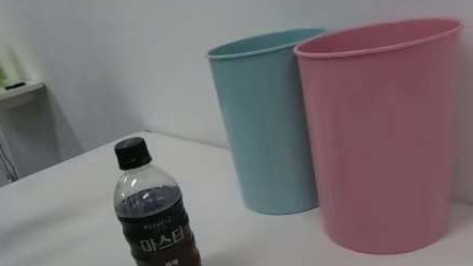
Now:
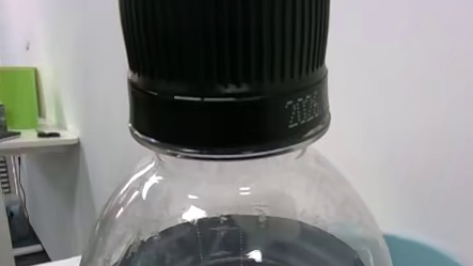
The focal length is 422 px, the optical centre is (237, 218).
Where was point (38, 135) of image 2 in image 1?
[6, 88]
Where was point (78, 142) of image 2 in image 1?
[44, 85]
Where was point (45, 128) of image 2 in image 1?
[10, 83]
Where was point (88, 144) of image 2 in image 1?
[53, 83]
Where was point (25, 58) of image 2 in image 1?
out of view
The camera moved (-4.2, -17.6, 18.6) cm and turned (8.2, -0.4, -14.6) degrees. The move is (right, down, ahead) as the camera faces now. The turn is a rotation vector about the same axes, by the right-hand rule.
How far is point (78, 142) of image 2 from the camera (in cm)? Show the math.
Match in image 1: (44, 85)
Lens distortion: small
With the camera's turn undone = (44, 85) rotated by (-8.2, 0.4, 14.6) degrees = (86, 107)
Disparity in y = 107 - 142 = -35 px
Pixels from centre = 107 - 218 = -111 px
Depth = (focal length * move down - pixels from centre * move ahead) / disparity = (422 * (-17.6) - (-111) * 18.6) / (-35) = (-7427.2 - (-2064.6)) / (-35) = -5362.6 / (-35) = 153.2 cm
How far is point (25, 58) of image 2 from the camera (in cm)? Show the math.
Match in image 1: out of view, so can't triangulate
Depth: about 203.8 cm
